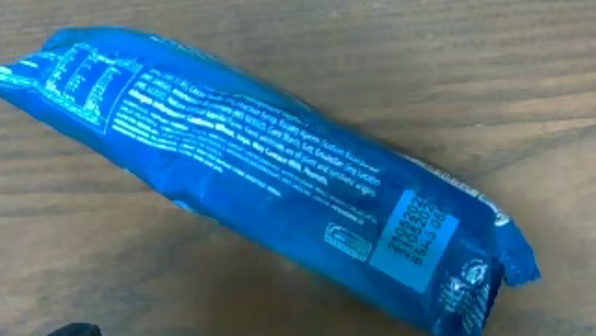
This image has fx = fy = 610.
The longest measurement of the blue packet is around 15.7 cm.
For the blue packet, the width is 4.3 cm.
